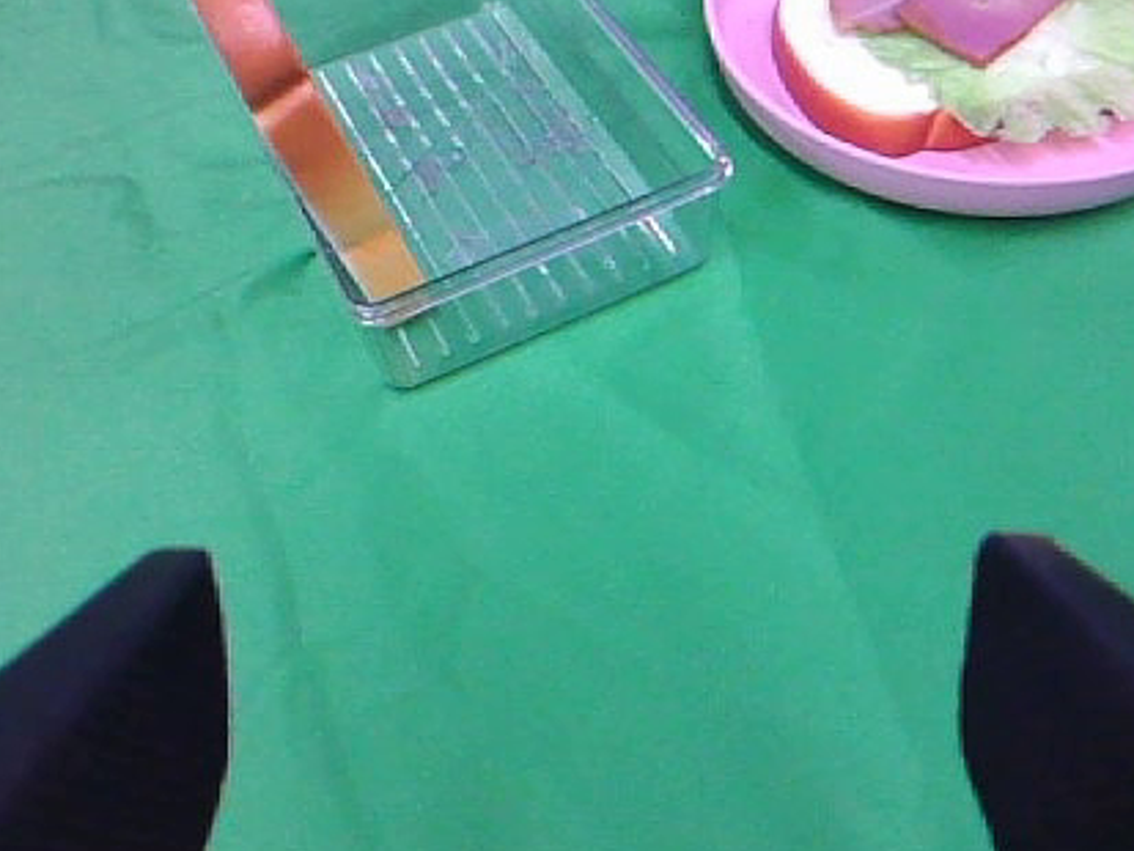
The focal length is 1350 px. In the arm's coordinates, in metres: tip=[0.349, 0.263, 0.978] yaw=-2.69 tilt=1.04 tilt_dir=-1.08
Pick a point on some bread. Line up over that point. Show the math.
Bread: at (836, 75)
Where the gripper would land: below the picture
Gap right in the picture ~ 0.083 m
Gap up in the picture ~ 0.322 m
Picture right, in the arm's axes = (cos(yaw), sin(yaw)) = (cos(-2.69), sin(-2.69)) = (-0.900, -0.436)
Picture up, in the arm's axes = (-sin(yaw), cos(yaw)) = (0.436, -0.900)
Move = gap right * picture right + gap up * picture up = 0.083 * (-0.900, -0.436) + 0.322 * (0.436, -0.900) = (0.066, -0.326) m
New position = tip + move = (0.349, 0.263) + (0.066, -0.326) = (0.415, -0.063) m
Length of the move = sqrt(0.066**2 + (-0.326)**2) = 0.333 m
Already lined up (within 0.02 m)? 0.333 >= 0.02, so no
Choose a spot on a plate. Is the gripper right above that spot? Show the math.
Plate: at (1006, 182)
Where the gripper would land: below the picture
Gap right in the picture ~ 0.132 m
Gap up in the picture ~ 0.261 m
Picture right, in the arm's axes = (cos(yaw), sin(yaw)) = (cos(-2.69), sin(-2.69)) = (-0.900, -0.436)
Picture up, in the arm's axes = (-sin(yaw), cos(yaw)) = (0.436, -0.900)
Move = gap right * picture right + gap up * picture up = 0.132 * (-0.900, -0.436) + 0.261 * (0.436, -0.900) = (-0.005, -0.292) m
New position = tip + move = (0.349, 0.263) + (-0.005, -0.292) = (0.344, -0.029) m
Length of the move = sqrt((-0.005)**2 + (-0.292)**2) = 0.292 m
Lined up (within 0.02 m)? 0.292 >= 0.02, so no
